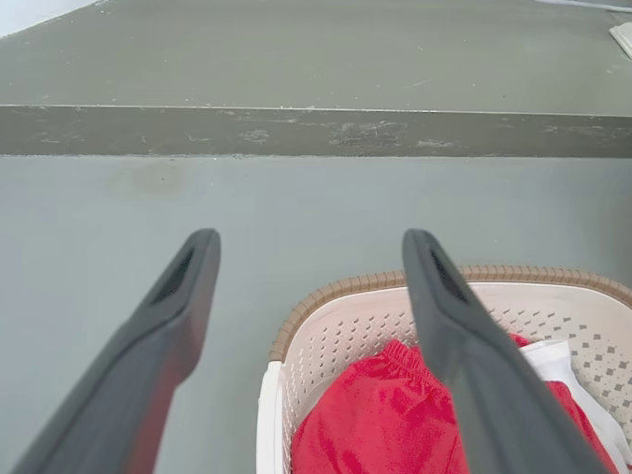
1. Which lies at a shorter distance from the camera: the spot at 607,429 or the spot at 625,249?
The spot at 607,429
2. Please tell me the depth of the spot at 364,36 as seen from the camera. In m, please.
0.610 m
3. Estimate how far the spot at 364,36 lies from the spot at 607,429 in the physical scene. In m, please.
0.514 m
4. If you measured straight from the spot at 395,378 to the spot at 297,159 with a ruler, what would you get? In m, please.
0.306 m
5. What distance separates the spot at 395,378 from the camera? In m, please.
0.353 m
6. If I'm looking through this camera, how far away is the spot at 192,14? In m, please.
0.607 m
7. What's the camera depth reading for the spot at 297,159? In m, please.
0.566 m
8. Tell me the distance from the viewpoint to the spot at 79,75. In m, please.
0.507 m
